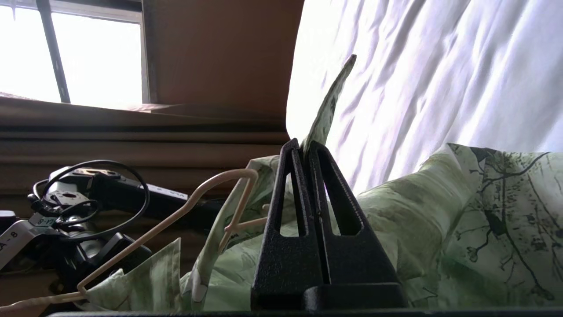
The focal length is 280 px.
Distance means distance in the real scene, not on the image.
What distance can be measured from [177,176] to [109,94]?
588mm

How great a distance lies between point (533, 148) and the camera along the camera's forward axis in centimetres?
21.2

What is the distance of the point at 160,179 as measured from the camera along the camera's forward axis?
4.564 feet

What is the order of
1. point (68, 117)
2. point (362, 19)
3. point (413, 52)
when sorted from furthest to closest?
1. point (68, 117)
2. point (362, 19)
3. point (413, 52)

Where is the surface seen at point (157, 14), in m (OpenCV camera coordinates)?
(-0.550, -0.627, 1.225)

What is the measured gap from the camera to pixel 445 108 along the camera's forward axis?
29.2 centimetres

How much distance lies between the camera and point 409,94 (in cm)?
33.9

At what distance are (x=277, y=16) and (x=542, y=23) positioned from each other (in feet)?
4.249

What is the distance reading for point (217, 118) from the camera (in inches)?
56.89

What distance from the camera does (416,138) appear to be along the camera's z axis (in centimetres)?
32.8

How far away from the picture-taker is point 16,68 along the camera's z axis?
1.344 m

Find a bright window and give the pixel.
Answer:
(75, 53)

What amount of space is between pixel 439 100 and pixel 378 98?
10.8 centimetres

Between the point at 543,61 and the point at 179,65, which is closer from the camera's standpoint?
the point at 543,61

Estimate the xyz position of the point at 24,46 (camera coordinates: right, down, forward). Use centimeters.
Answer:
(-120.7, -52.6, 131.2)

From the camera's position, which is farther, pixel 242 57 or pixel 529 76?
pixel 242 57

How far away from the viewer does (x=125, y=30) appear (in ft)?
4.487

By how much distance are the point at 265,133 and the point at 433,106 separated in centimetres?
121.6
